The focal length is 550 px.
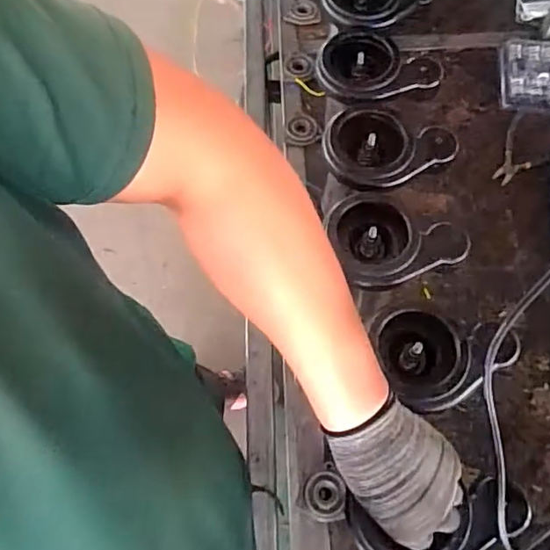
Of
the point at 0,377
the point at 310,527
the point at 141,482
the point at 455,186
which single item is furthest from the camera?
the point at 455,186

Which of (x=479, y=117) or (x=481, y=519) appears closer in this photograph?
(x=481, y=519)

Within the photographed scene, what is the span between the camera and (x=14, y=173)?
0.270 meters

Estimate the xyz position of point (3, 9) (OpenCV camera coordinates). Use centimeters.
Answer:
(-12.2, -12.0, 25.0)

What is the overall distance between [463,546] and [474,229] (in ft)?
1.607

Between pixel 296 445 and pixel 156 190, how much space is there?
1.539 feet

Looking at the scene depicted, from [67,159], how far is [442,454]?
371mm

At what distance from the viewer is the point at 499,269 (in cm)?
83.0

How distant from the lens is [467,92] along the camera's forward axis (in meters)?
0.947

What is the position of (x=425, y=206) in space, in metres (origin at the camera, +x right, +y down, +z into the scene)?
(0.242, -0.110, 0.879)

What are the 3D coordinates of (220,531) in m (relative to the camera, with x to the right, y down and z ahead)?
(-0.039, 0.188, 0.410)

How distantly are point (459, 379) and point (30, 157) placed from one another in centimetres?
45.9

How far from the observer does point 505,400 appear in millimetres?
743

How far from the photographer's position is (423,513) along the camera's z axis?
1.451 feet

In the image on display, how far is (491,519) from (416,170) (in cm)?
40.1

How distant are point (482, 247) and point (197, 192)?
60.8 cm

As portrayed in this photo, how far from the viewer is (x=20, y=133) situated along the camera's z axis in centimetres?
26.4

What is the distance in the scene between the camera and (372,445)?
0.453 m

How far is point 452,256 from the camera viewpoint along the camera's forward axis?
0.636m

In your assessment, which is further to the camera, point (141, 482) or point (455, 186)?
point (455, 186)

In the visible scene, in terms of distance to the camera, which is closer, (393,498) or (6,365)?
(6,365)

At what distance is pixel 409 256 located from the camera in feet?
2.078

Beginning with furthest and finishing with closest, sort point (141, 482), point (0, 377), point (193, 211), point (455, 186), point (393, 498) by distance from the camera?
point (455, 186)
point (393, 498)
point (193, 211)
point (141, 482)
point (0, 377)
